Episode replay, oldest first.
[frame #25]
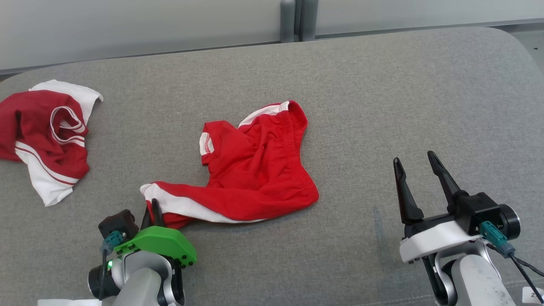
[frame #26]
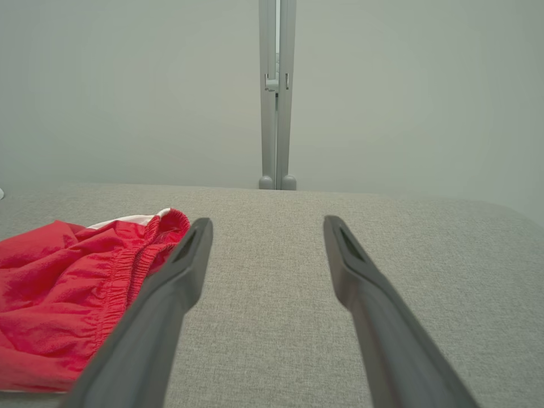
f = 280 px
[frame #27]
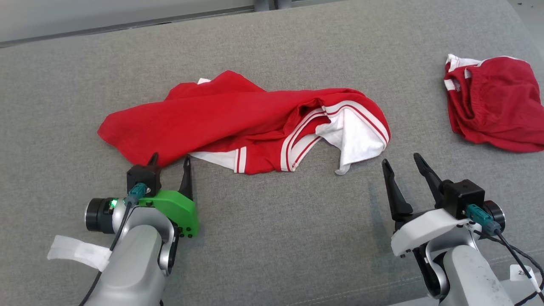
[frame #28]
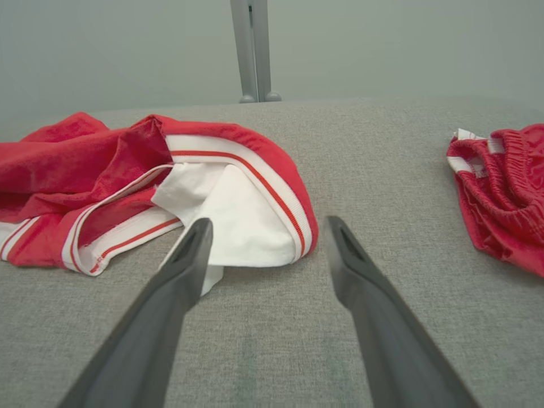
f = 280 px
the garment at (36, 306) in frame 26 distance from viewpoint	0.188 m
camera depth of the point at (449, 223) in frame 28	0.211 m
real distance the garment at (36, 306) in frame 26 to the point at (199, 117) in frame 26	0.555 m
